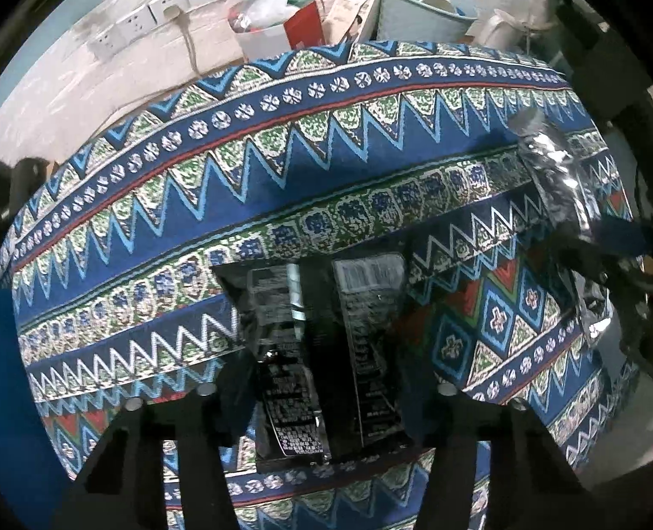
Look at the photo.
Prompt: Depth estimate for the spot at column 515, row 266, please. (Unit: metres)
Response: Its depth is about 0.129 metres.

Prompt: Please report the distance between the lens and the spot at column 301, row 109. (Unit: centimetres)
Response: The spot at column 301, row 109 sits about 13.0 centimetres away.

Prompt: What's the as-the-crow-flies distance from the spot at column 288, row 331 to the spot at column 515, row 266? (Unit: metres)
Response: It's about 0.136 metres.

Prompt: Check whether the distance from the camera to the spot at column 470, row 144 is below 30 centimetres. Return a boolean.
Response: true

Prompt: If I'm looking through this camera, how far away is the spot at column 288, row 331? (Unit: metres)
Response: 0.099 metres from the camera.

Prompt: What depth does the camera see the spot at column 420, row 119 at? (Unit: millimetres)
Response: I'd estimate 134 millimetres.

